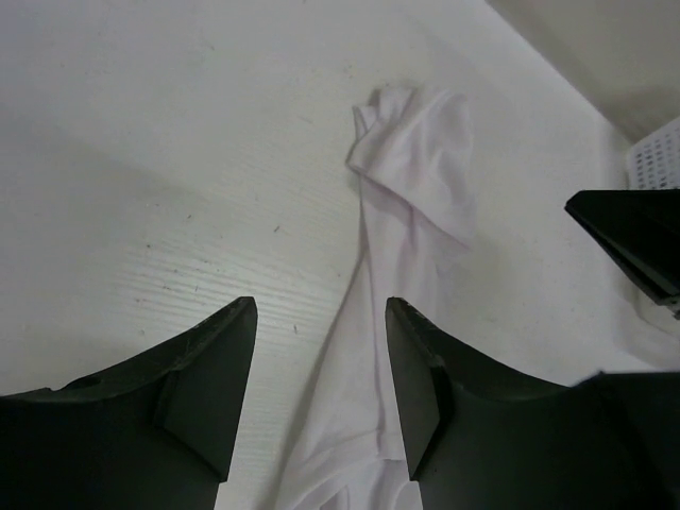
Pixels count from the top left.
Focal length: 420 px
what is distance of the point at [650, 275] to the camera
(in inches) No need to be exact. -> It's roughly 9 inches from the lens.
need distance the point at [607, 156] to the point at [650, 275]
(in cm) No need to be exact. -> I'd say 45 centimetres.
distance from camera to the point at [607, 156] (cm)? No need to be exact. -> 59 centimetres.
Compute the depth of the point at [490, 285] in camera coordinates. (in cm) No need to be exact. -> Around 38 centimetres.
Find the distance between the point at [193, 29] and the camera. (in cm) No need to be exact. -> Roughly 26 centimetres from the viewpoint.
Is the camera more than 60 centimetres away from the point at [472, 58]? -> nope
